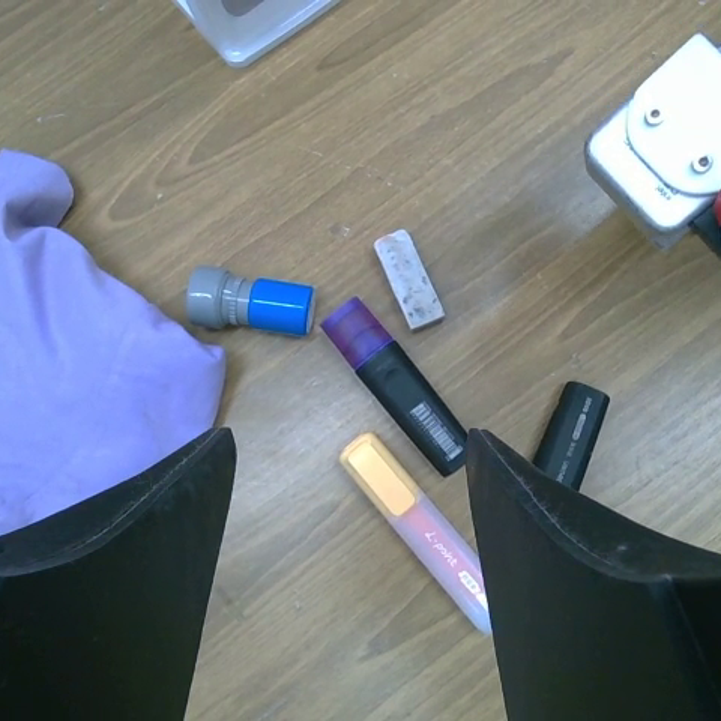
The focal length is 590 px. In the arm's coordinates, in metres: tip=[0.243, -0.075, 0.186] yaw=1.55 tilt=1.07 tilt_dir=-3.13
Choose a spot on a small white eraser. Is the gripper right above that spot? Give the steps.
Small white eraser: at (418, 299)
Going straight down, the gripper lands at: (379, 463)
Gap right in the image ~ 0.021 m
Gap up in the image ~ 0.086 m
Image right, in the arm's axes = (cos(yaw), sin(yaw)) = (cos(1.55), sin(1.55)) = (0.021, 1.000)
Image up, in the arm's axes = (-sin(yaw), cos(yaw)) = (-1.000, 0.021)
Move = gap right * image right + gap up * image up = 0.021 * (0.021, 1.000) + 0.086 * (-1.000, 0.021) = (-0.086, 0.023) m
New position = tip + move = (0.243, -0.075) + (-0.086, 0.023) = (0.157, -0.052) m
Distance to move = sqrt((-0.086)**2 + 0.023**2) = 0.089 m
Lined up (within 0.02 m)? 0.089 >= 0.02, so no
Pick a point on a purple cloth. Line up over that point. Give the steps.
Purple cloth: at (44, 383)
Going straight down, the gripper lands at: (379, 463)
Gap right in the image ~ -0.168 m
Gap up in the image ~ 0.040 m
Image right, in the arm's axes = (cos(yaw), sin(yaw)) = (cos(1.55), sin(1.55)) = (0.021, 1.000)
Image up, in the arm's axes = (-sin(yaw), cos(yaw)) = (-1.000, 0.021)
Move = gap right * image right + gap up * image up = -0.168 * (0.021, 1.000) + 0.040 * (-1.000, 0.021) = (-0.044, -0.167) m
New position = tip + move = (0.243, -0.075) + (-0.044, -0.167) = (0.199, -0.242) m
Distance to move = sqrt((-0.044)**2 + (-0.167)**2) = 0.173 m
Lined up already (within 0.02 m)? 0.173 >= 0.02, so no
